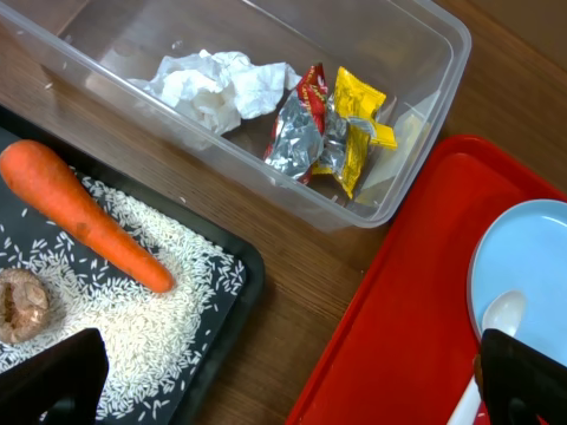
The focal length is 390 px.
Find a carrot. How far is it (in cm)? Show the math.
Location: (38, 176)
Edge pixels: (6, 147), (164, 291)
Span in pixels = √((164 - 6)² + (291 - 147)²) = 214 px
True span ≈ 14.7 cm
Distance from the camera = focal length · true span / span in pixels = 390 · 14.7 / 214 = 26.8 cm
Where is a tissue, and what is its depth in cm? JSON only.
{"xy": [219, 89], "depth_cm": 28.4}
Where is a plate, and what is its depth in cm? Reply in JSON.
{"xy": [549, 254], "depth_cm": 37.5}
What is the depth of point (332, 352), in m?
0.313
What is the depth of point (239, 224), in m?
0.324
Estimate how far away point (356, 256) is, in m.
0.339
